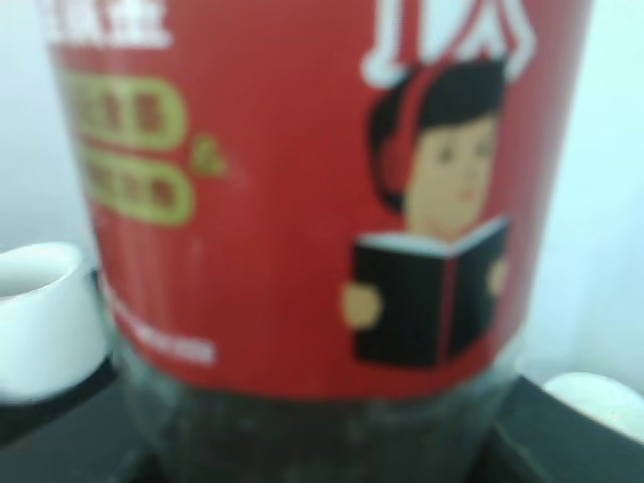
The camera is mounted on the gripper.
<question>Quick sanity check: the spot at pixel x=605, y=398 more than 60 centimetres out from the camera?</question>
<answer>No.</answer>
